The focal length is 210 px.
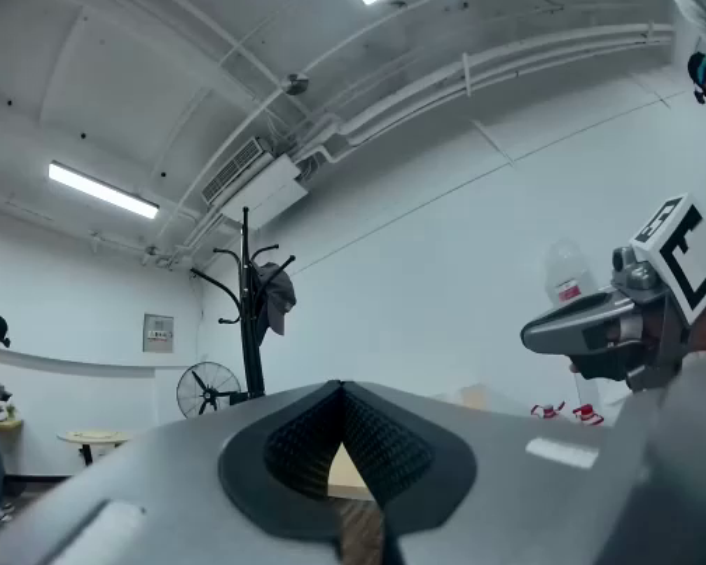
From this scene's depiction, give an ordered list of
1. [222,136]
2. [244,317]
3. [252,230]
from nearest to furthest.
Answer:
1. [244,317]
2. [222,136]
3. [252,230]

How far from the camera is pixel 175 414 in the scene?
202.1 cm

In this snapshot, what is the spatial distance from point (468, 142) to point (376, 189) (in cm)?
95.4

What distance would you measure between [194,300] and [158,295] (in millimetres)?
577

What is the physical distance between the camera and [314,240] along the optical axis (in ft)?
6.928

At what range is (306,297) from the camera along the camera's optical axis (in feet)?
6.586

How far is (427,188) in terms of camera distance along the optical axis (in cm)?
166.2

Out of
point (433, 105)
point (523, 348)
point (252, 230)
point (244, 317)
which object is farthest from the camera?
point (252, 230)

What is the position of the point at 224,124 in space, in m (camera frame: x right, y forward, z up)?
(-1.234, 1.554, 1.561)

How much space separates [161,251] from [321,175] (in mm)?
2516

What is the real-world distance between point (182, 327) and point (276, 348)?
1.846m

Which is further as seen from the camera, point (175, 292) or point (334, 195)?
point (175, 292)

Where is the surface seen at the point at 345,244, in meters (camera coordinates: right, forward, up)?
(-0.069, 1.927, 0.351)

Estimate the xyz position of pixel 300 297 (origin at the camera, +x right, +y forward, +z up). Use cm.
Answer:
(-51.8, 203.7, -15.4)

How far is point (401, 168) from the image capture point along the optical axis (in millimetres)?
1813

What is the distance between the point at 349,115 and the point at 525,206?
5.477 ft

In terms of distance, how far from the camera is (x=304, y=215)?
2248 mm

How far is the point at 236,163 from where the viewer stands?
1583 millimetres

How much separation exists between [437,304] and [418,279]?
0.238 metres

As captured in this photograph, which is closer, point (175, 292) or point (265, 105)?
point (265, 105)

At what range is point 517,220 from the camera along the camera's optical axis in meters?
1.292

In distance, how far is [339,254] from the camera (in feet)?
6.339

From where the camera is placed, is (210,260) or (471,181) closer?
(471,181)
